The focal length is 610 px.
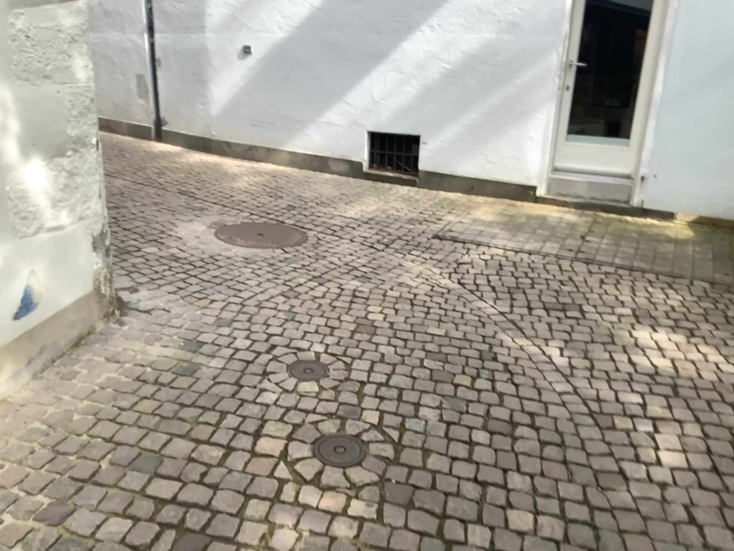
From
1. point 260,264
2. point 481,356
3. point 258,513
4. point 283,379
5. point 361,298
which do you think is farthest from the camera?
point 260,264

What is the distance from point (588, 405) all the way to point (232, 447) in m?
1.57

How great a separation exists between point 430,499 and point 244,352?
126 cm

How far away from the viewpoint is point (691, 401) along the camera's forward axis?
9.10 feet

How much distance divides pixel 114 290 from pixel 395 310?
1.63 metres

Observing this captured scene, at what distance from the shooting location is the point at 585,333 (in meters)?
3.44

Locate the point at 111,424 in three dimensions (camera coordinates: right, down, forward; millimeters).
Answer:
(-955, 570, 2330)

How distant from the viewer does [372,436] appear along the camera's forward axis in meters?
2.37

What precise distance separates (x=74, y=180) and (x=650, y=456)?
2.69 meters

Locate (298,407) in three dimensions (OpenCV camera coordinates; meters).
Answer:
(-0.26, 0.55, 2.53)

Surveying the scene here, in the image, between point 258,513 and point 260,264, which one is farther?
point 260,264

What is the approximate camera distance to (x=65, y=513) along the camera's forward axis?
188cm

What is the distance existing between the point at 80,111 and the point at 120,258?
1507 mm

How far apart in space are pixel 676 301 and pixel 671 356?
33.2 inches

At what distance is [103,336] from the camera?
299 cm

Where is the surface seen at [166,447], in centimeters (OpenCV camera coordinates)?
(-71, 63, 222)

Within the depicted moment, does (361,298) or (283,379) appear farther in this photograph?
(361,298)

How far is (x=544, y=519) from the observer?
2012mm

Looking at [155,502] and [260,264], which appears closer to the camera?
[155,502]

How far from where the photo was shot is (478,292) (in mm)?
3980

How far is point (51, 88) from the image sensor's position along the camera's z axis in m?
2.49

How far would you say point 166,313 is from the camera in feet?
10.8

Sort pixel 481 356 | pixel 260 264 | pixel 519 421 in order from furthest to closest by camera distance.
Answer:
pixel 260 264 > pixel 481 356 > pixel 519 421
